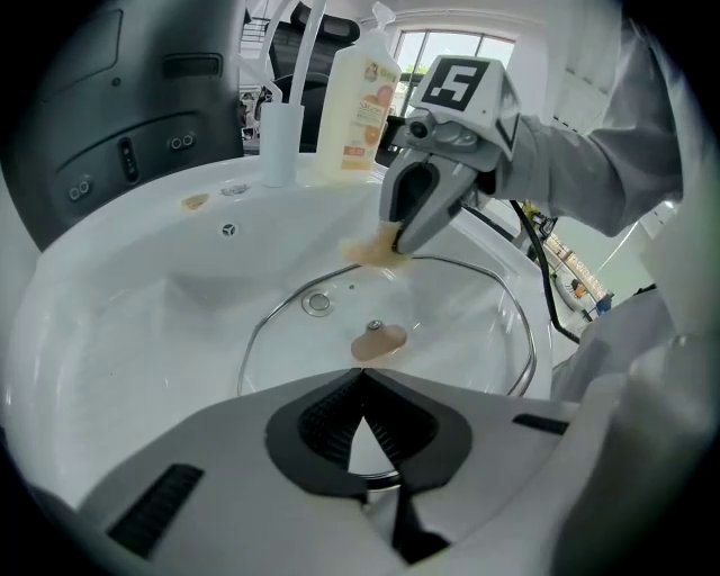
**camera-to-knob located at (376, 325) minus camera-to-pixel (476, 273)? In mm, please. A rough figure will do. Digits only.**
-40

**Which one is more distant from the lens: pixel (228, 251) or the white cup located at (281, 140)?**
pixel (228, 251)

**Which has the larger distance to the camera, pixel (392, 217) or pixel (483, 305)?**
pixel (483, 305)

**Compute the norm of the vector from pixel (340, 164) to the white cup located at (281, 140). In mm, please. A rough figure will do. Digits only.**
106

